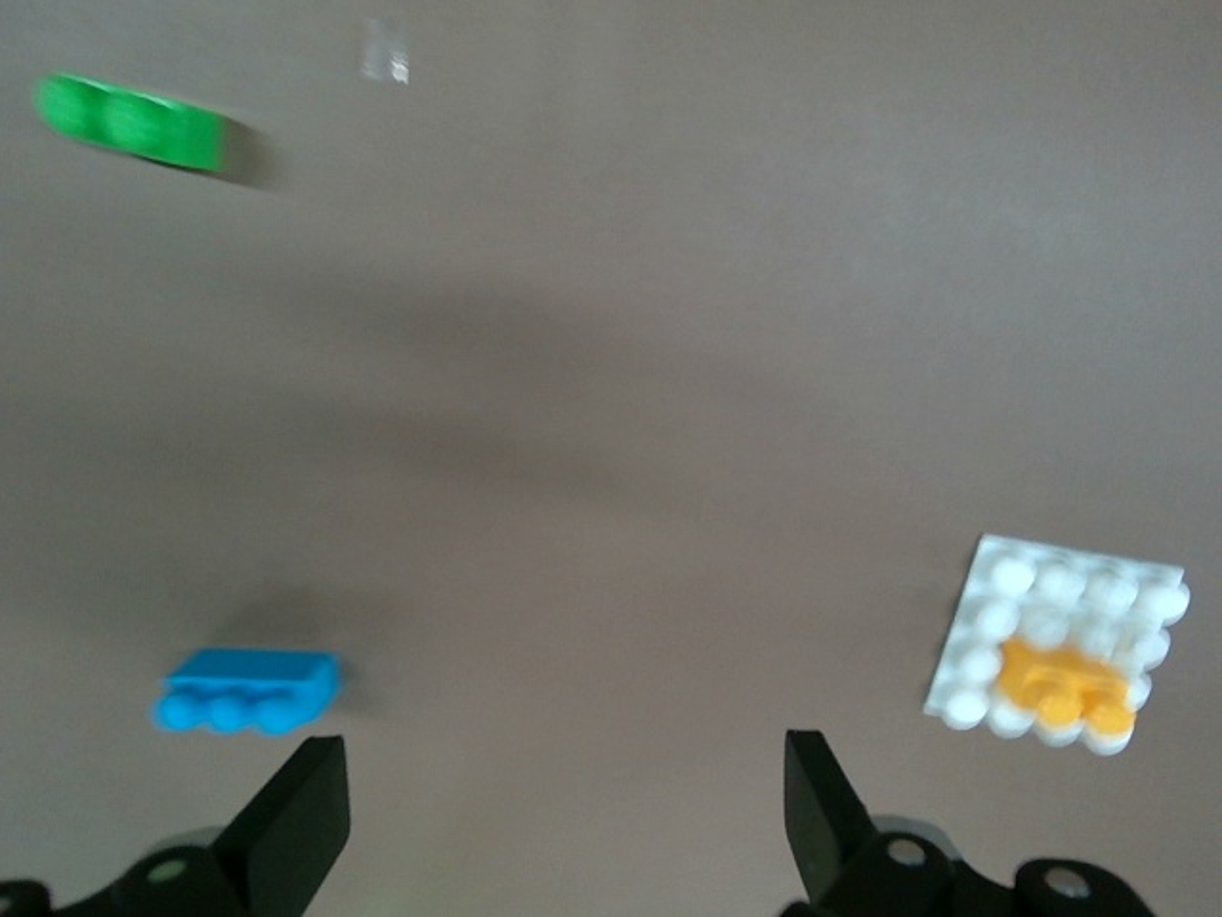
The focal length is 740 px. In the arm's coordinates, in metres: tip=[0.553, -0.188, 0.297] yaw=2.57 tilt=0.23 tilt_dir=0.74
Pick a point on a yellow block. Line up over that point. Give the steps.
Yellow block: pixel (1070, 688)
Where the gripper would land: (629, 417)
Error right in the image ≈ 0.273 m
Error up in the image ≈ -0.164 m
Image right, in the arm's axes = (cos(yaw), sin(yaw)) = (cos(2.57), sin(2.57)) = (-0.841, 0.541)
Image up, in the arm's axes = (-sin(yaw), cos(yaw)) = (-0.541, -0.841)
Move = error right · image right + error up · image up = 0.273 · (-0.841, 0.541) + (-0.164) · (-0.541, -0.841) = (-0.141, 0.286) m
New position = tip + move = (0.553, -0.188) + (-0.141, 0.286) = (0.412, 0.098) m
Length of the move = √((-0.141)² + 0.286²) = 0.319 m
Lined up already (within 0.02 m)? 0.319 ≥ 0.02, so no
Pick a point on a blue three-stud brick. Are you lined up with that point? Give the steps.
Blue three-stud brick: pixel (249, 688)
Where the gripper would land: (629, 417)
Error right in the image ≈ -0.249 m
Error up in the image ≈ -0.172 m
Image right, in the arm's axes = (cos(yaw), sin(yaw)) = (cos(2.57), sin(2.57)) = (-0.841, 0.541)
Image up, in the arm's axes = (-sin(yaw), cos(yaw)) = (-0.541, -0.841)
Move = error right · image right + error up · image up = -0.249 · (-0.841, 0.541) + (-0.172) · (-0.541, -0.841) = (0.302, 0.010) m
New position = tip + move = (0.553, -0.188) + (0.302, 0.010) = (0.855, -0.178) m
Length of the move = √(0.302² + 0.010²) = 0.302 m
Lined up (within 0.02 m)? 0.302 ≥ 0.02, so no
